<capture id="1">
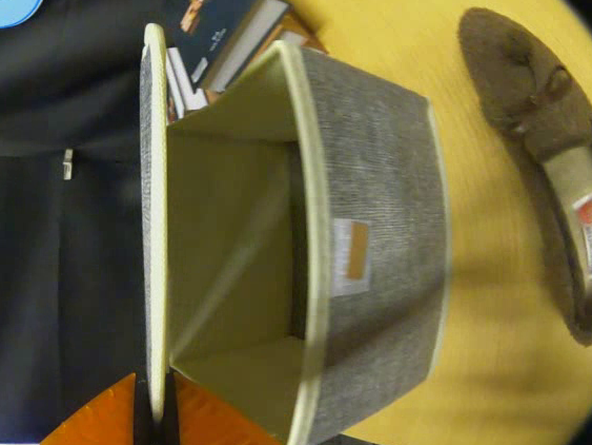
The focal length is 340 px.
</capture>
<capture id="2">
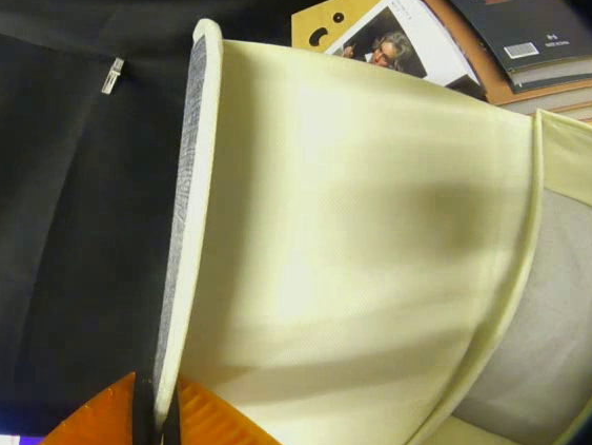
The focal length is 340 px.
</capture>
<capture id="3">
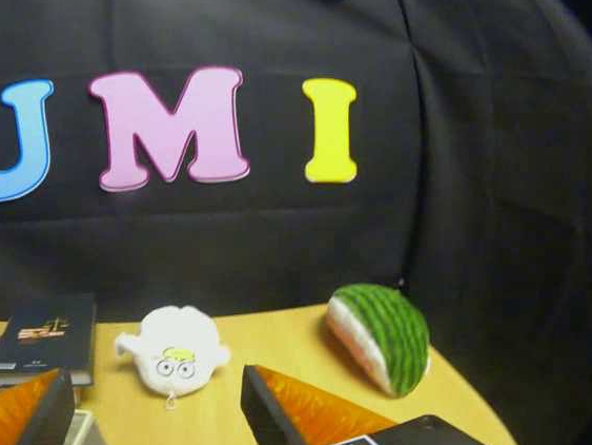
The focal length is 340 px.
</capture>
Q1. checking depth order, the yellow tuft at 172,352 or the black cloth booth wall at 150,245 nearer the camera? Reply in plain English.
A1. Of the yellow tuft at 172,352 and the black cloth booth wall at 150,245, the shallower in depth is the yellow tuft.

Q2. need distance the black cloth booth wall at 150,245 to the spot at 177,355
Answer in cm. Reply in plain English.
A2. The black cloth booth wall at 150,245 and the spot at 177,355 sit about 38.0 cm from each other.

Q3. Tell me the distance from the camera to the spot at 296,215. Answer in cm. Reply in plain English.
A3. The spot at 296,215 has a depth from the camera of 90.9 cm.

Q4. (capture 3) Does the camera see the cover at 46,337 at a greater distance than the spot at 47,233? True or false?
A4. false

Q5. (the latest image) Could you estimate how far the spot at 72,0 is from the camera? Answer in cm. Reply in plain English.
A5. The spot at 72,0 has a depth from the camera of 54.9 cm.

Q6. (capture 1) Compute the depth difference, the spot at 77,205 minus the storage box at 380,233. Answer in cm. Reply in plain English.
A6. The distance from the camera to the spot at 77,205 exceeds that to the storage box at 380,233 by 71.1 cm.

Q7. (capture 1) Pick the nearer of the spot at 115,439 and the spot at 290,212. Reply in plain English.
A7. Between the spot at 115,439 and the spot at 290,212, the one that comes first in depth is the spot at 115,439.

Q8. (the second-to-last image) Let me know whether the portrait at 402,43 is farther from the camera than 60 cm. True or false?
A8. false

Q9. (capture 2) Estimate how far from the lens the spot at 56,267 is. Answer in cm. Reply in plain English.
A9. Measured from the camera, the spot at 56,267 is 60.0 cm away.

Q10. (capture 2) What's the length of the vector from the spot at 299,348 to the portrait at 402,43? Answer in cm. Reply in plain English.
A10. The actual distance between the spot at 299,348 and the portrait at 402,43 is close to 35.8 cm.

